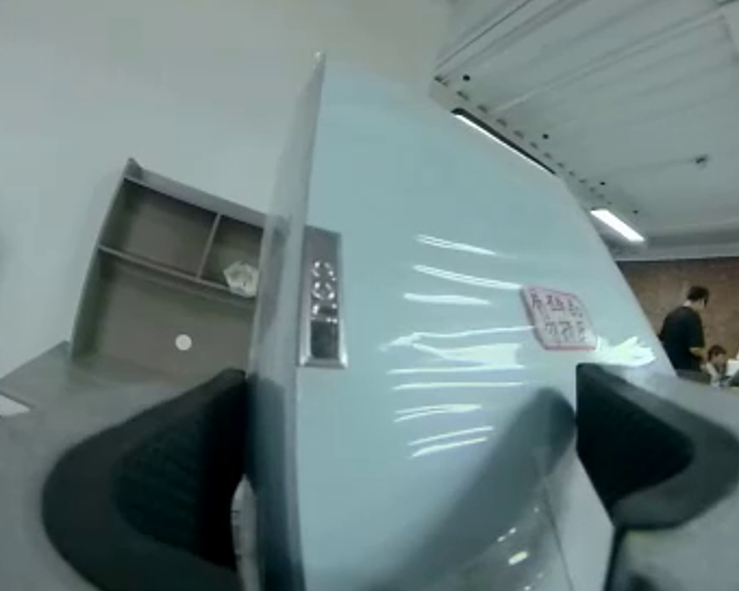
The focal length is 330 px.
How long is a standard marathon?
A standard marathon is about 42.2 kilometres long.
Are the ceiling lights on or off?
The ceiling lights are on.
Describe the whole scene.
A shiny pale blue object with a reddish-white label stands between two dark gripper fingers. A grey shelf unit is on the left against a pale wall. On the right, people can be seen in the background near a brick-coloured wall, under a white ceiling with lights.
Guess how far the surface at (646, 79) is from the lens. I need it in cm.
Roughly 143.0 centimetres from the viewpoint.
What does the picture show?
A gripper's two dark fingers are around a glossy, pale blue panel-like object, with a grey shelf unit behind it.
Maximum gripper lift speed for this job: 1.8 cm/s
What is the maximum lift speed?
The maximum lift speed is 1.8 cm/s.
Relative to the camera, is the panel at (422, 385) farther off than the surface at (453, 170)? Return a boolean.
false
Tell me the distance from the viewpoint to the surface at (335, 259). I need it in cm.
Somewhere near 9.1 centimetres.
